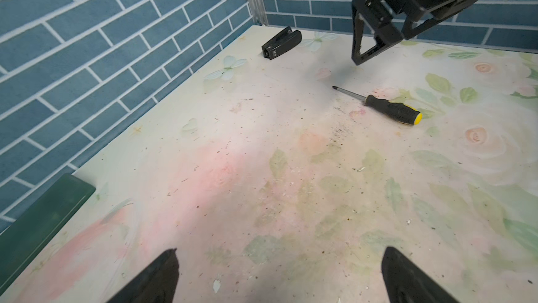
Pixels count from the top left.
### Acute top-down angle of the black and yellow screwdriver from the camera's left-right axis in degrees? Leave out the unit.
43

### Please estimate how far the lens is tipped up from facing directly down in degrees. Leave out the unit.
39

